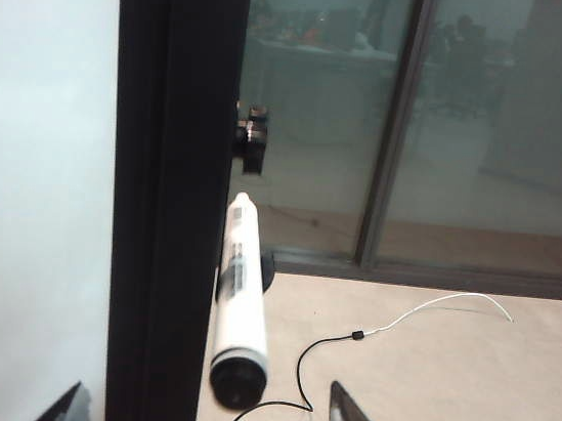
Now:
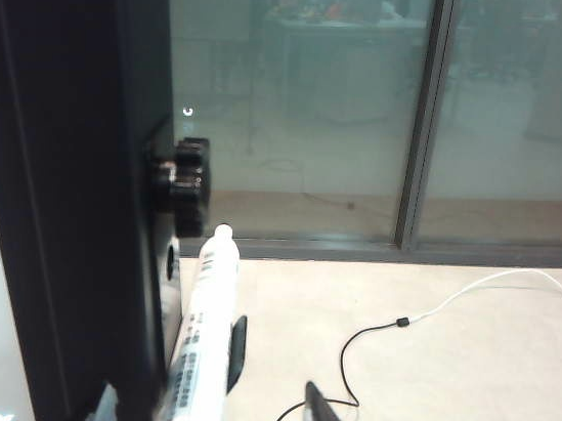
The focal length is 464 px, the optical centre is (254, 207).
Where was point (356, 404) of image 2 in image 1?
[310, 409]
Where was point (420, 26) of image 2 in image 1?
[390, 58]
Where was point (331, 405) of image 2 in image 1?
[285, 410]
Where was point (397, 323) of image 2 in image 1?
[352, 336]
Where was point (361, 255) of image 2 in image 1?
[323, 270]
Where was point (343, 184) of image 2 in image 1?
[310, 201]
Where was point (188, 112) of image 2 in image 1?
hidden
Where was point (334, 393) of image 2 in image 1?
[290, 398]
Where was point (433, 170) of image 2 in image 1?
[394, 194]
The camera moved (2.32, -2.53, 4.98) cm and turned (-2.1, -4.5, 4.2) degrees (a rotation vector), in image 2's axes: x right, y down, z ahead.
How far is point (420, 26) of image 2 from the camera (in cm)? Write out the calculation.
Same point in image 1: (390, 58)
Lens distortion: small
With the camera's turn undone = (390, 58) rotated by (2.1, 4.5, -4.2) degrees = (420, 23)
Disparity in y = 23 − 26 = -3 px, too small to triangulate
Depth ≈ 142.8 cm
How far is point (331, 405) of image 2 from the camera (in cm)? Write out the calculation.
Same point in image 1: (285, 410)
Lens distortion: small
With the camera's turn undone = (285, 410) rotated by (2.1, 4.5, -4.2) degrees = (335, 388)
Disparity in y = 388 − 405 = -17 px
Pixels from centre = 388 − 207 = 181 px
Depth = (focal length × move down − pixels from centre × move ahead) ÷ disparity = (464 × (-2.53) − 181 × 4.98) ÷ (-17) = (-1173.92 − 901.38) ÷ (-17) = -2075.3 ÷ (-17) = 122.1 cm
